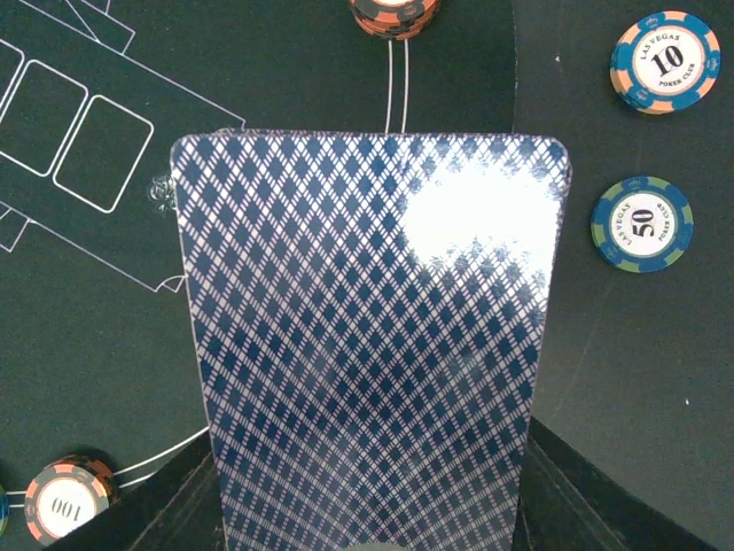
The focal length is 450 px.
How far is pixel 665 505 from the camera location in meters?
0.187

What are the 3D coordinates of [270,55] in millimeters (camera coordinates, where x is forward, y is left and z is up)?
(195, 40, 97)

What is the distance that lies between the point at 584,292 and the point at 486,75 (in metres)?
0.100

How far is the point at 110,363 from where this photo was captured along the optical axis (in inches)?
7.99

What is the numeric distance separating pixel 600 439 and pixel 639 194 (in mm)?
103

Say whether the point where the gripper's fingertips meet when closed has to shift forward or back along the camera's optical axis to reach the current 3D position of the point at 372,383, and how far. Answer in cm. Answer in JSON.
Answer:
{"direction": "back", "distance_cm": 2.2}

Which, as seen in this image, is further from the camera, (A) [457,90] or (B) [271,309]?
(A) [457,90]

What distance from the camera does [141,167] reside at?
0.657 ft

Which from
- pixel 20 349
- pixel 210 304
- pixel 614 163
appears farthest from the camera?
pixel 20 349

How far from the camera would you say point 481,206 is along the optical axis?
0.065m

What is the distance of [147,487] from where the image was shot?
6.2cm

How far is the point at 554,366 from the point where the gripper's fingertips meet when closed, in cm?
12.2

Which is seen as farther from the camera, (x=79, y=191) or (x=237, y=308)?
(x=79, y=191)

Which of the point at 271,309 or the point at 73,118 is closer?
the point at 271,309

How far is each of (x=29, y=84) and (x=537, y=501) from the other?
25.6 centimetres

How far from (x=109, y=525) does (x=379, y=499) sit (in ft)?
0.143

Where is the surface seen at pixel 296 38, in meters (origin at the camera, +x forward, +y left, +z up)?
(0.194, 0.029, 0.104)

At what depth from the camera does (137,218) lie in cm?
20.1

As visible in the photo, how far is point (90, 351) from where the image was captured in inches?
8.02

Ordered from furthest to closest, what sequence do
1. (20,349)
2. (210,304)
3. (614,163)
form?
(20,349)
(614,163)
(210,304)

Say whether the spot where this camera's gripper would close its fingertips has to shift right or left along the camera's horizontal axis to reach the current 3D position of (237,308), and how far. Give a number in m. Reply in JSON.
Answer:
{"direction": "left", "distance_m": 0.022}

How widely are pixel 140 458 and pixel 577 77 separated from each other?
254 mm

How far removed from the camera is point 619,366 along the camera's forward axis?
0.187 m

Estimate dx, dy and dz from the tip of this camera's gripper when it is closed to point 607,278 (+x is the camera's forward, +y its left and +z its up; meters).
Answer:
(0.091, -0.100, 0.033)

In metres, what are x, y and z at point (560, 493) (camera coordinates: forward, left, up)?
(0.063, -0.028, -0.030)

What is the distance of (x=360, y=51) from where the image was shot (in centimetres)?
19.2

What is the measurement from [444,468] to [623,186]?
158 mm
